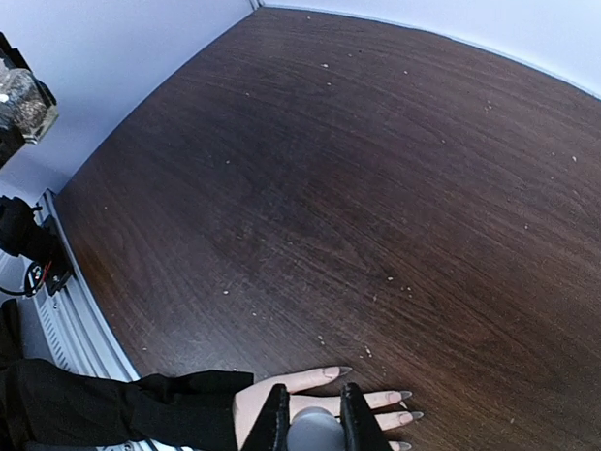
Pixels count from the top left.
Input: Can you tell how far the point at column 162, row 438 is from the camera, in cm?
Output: 26.0 cm
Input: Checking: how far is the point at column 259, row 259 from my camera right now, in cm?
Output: 37.2 cm
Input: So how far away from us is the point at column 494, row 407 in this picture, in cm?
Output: 22.9 cm
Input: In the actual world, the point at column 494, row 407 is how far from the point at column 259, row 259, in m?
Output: 0.292 m
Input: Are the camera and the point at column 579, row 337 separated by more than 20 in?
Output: no
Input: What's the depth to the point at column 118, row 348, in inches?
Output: 14.5 in
